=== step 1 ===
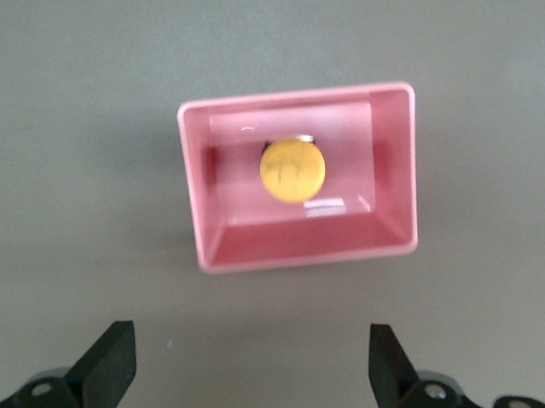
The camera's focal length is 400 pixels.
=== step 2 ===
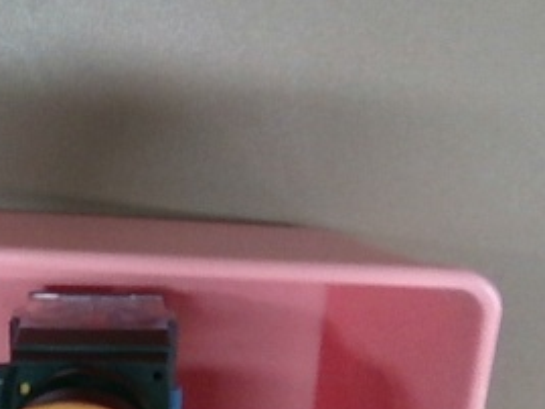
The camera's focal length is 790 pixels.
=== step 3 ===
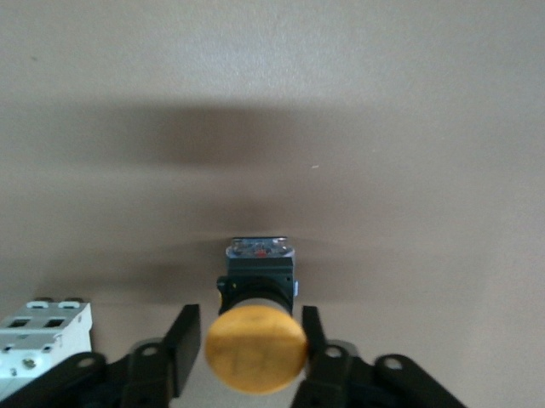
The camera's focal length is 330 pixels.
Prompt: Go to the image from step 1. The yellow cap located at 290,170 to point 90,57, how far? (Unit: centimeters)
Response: About 18.1 cm.

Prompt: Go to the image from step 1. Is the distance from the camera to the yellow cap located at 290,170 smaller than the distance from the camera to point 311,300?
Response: Yes.

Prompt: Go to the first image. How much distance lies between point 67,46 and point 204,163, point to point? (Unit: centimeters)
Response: About 13.6 cm.

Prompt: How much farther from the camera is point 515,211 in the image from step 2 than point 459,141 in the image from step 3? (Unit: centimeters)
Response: 4.3 cm.

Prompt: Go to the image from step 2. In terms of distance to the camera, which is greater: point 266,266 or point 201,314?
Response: Point 201,314.

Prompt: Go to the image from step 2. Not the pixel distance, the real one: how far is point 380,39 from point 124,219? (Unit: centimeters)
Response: About 8.0 cm.

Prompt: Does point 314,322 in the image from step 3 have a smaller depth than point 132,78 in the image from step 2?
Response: Yes.

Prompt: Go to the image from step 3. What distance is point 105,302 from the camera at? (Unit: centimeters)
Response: About 19.6 cm.

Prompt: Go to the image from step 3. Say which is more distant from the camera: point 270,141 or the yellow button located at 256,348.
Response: Point 270,141.

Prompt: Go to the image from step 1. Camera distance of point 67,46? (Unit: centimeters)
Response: About 29.2 cm.

